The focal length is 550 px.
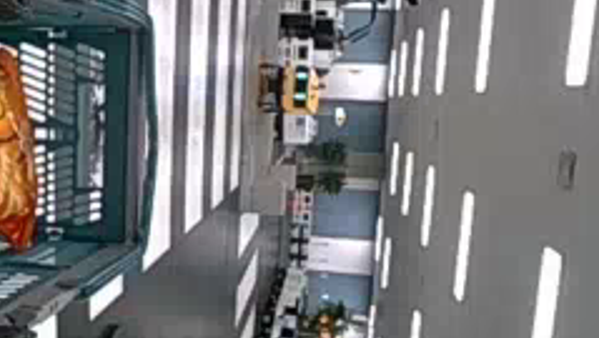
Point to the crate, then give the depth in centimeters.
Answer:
[129,126], 43.4 centimeters

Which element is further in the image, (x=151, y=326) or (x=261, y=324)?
(x=261, y=324)

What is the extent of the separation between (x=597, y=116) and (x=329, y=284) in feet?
33.44

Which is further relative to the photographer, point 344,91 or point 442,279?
point 344,91

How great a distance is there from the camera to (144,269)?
3.20 meters

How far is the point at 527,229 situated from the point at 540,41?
1.55m

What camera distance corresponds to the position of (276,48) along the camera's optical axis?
876.7 cm

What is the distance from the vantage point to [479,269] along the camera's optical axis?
5854 millimetres

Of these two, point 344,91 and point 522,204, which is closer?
point 522,204

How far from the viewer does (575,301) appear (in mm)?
3751

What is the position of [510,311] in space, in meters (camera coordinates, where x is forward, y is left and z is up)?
(4.902, -1.778, -1.228)

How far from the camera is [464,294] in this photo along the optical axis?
20.709 feet

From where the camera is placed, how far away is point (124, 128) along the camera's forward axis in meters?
0.44

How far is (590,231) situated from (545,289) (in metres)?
0.73

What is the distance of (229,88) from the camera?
5.50 metres

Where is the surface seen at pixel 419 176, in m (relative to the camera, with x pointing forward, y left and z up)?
(9.536, -1.989, -0.129)

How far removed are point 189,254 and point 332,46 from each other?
6.31 m

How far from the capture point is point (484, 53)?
246.01 inches
